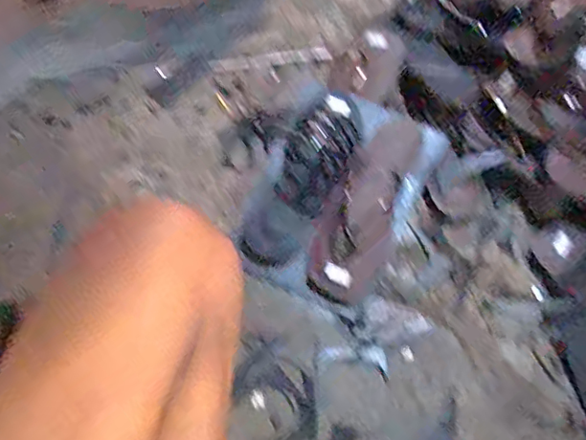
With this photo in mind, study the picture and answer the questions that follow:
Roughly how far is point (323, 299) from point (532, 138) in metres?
0.330

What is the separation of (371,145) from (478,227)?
0.534ft

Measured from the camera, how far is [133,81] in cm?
71.5

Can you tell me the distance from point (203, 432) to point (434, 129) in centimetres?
46.8

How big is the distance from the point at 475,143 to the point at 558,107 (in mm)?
103

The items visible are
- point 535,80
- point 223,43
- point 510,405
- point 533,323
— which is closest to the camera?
point 510,405

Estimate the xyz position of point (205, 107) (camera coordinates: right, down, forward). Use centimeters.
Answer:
(-11.4, -14.7, 71.6)

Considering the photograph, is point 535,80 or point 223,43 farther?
point 223,43

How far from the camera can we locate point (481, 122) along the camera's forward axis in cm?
69.2

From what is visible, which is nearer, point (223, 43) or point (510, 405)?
point (510, 405)

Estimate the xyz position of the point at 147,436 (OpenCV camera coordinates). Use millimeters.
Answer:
(-94, 141, 356)

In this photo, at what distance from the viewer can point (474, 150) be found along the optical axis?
0.683m

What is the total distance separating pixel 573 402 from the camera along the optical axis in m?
0.563

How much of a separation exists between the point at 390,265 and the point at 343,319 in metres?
0.082

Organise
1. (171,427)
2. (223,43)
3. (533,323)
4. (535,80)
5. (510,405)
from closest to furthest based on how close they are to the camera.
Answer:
(171,427), (510,405), (533,323), (535,80), (223,43)

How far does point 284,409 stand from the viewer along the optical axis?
56.1 centimetres

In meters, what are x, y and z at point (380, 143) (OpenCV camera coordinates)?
(0.106, -0.094, 0.666)

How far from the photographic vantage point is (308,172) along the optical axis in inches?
24.64

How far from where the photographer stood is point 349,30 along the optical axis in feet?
2.706

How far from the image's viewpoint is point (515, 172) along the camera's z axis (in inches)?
26.42

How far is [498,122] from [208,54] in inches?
15.66

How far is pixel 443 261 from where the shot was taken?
2.080 ft

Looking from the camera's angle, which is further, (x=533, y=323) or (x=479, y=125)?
(x=479, y=125)
